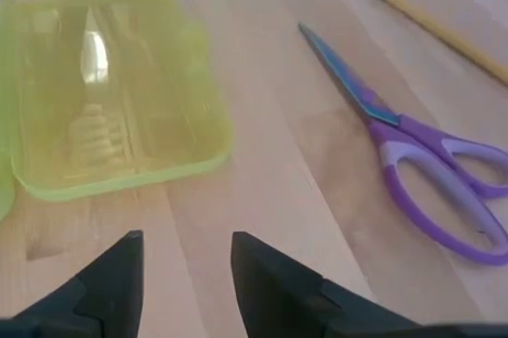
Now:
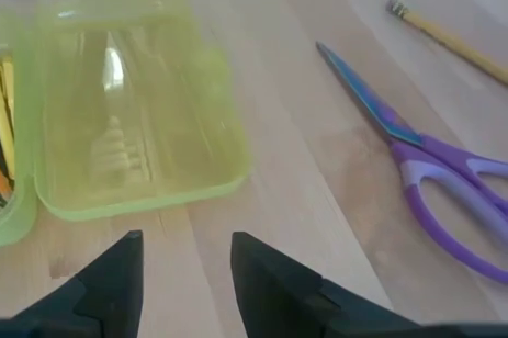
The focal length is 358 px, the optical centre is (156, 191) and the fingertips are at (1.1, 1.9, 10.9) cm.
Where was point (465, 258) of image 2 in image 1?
[439, 237]
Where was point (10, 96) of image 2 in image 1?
out of view
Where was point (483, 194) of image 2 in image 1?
[458, 175]
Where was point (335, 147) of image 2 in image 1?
[315, 128]
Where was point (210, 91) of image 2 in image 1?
[190, 68]
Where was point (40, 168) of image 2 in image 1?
[16, 149]
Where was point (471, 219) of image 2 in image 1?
[446, 198]
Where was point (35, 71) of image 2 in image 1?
[9, 51]
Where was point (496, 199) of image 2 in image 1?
[470, 179]
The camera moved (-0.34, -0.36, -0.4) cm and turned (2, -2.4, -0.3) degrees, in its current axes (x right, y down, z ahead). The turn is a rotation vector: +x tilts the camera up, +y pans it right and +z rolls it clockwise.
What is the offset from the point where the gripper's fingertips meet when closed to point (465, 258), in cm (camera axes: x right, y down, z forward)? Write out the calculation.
In image 1: (439, 237)
Lens distortion: small
Without the rotation = (439, 237) rotated by (-2, 2.4, 0.3) degrees = (466, 253)
Shift in y = 253 - 258 = -5 px, too small to triangulate
Depth by eye ≈ 19.1 cm
Right of the camera ≈ 16.8 cm
Down from the camera ≈ 3.6 cm
From the fingertips = (right, down, depth) - fingertips = (16.8, 3.6, 19.1) - (1.1, 1.9, 10.9) = (15.7, 1.7, 8.2) cm
Between the fingers? no
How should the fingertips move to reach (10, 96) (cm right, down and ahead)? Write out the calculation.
In image 1: out of view, so can't triangulate
Depth by eye ≈ 29.4 cm
Right of the camera = (x - centre x) · depth / focal length = (10 - 156) · 29.4 / 358 = -12.0 cm
Down from the camera = (y - centre y) · depth / focal length = (96 - 191) · 29.4 / 358 = -7.8 cm
From the fingertips = (right, down, depth) - fingertips = (-12.0, -7.8, 29.4) - (1.1, 1.9, 10.9) = (-13.1, -9.7, 18.5) cm
Between the fingers? no
